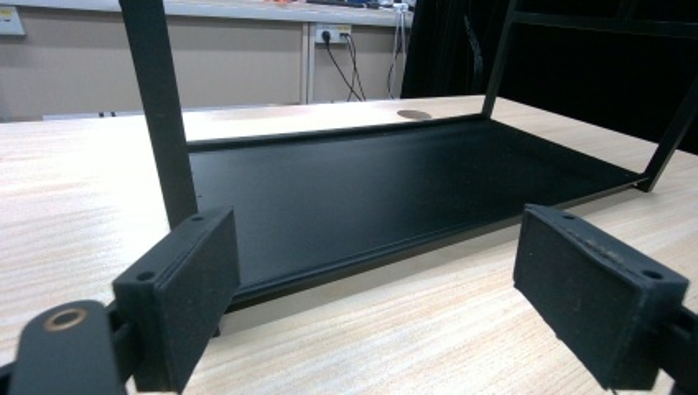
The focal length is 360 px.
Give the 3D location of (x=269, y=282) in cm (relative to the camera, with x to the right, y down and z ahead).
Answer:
(-3.4, 3.5, 15.1)

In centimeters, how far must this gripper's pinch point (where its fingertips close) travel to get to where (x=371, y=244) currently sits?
7.4

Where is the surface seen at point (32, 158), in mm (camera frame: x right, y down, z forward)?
(-232, -29, 260)

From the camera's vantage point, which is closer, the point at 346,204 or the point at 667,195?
the point at 346,204

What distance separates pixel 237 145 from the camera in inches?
10.98

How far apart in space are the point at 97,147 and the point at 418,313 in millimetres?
285

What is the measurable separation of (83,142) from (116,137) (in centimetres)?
2.4

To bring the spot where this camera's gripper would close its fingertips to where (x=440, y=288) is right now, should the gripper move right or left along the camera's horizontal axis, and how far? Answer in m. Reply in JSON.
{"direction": "right", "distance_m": 0.034}

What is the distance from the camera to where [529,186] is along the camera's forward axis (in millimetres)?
267

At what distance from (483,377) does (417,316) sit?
3.4cm

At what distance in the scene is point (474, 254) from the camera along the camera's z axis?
19.7 cm

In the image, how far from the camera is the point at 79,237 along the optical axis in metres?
0.186

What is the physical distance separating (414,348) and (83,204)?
206 millimetres

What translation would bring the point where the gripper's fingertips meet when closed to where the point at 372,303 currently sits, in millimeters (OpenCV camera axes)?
(1, 39, 45)

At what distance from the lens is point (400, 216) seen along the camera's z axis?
21.2cm

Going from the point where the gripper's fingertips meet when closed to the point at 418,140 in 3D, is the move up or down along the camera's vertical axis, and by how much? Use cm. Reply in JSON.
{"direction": "up", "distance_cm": 6.1}

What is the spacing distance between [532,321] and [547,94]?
89.9 cm

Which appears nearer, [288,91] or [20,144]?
[20,144]

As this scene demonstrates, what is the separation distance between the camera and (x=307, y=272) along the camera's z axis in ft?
0.517

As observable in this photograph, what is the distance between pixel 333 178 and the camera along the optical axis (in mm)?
248

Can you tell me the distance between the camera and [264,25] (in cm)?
131.2

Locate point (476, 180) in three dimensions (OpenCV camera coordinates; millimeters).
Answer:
(96, -14, 268)

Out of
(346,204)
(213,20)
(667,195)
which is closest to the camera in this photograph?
(346,204)

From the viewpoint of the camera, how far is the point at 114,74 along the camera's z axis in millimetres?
1175

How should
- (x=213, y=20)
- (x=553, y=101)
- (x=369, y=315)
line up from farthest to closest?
(x=213, y=20)
(x=553, y=101)
(x=369, y=315)

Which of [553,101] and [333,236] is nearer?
[333,236]
